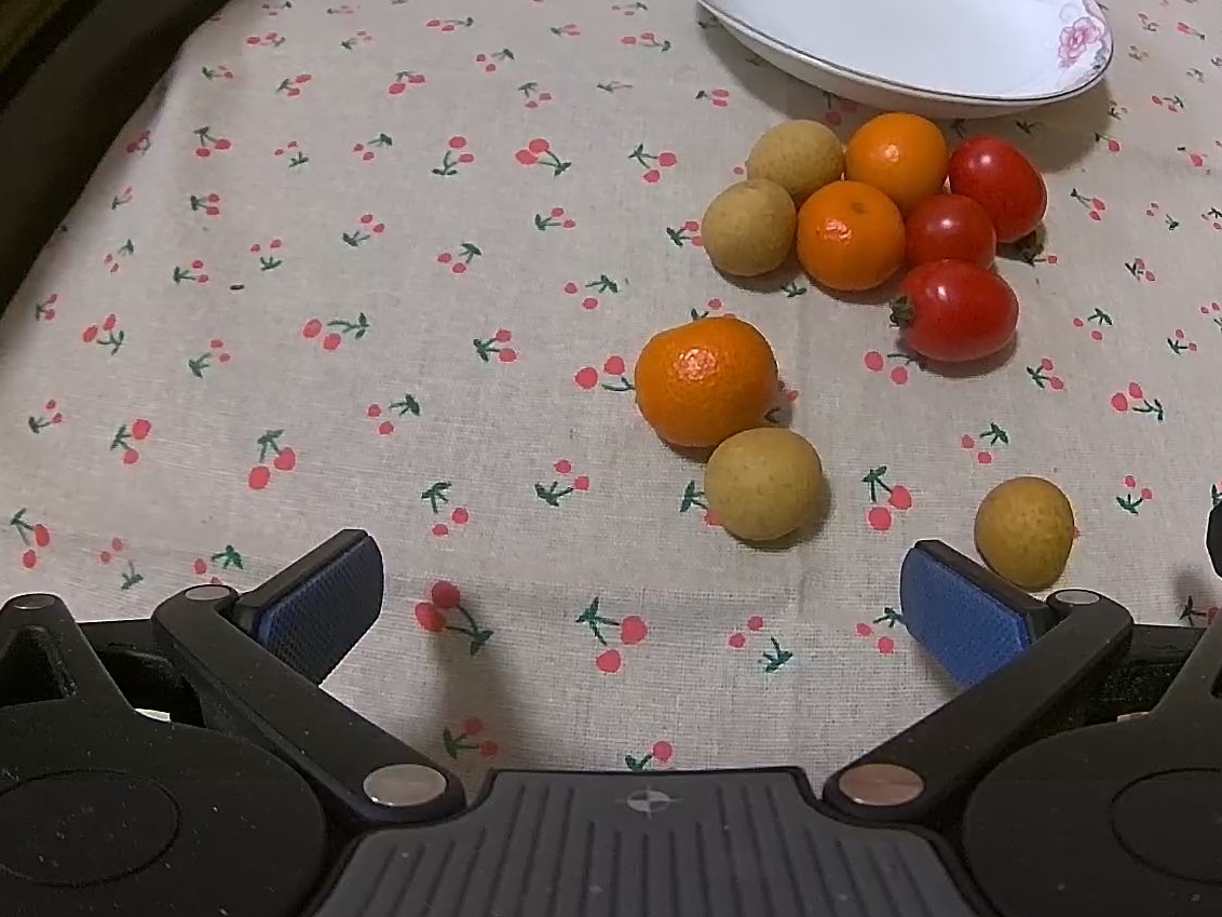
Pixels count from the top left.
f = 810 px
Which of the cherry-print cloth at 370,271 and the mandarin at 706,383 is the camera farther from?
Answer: Probably the cherry-print cloth.
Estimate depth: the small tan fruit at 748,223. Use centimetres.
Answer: Estimated at 22.6 centimetres.
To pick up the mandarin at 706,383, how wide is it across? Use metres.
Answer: 0.035 metres, roughly.
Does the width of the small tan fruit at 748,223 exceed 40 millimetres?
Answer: No.
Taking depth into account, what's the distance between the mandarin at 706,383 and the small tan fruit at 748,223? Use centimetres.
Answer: It comes to 6.0 centimetres.
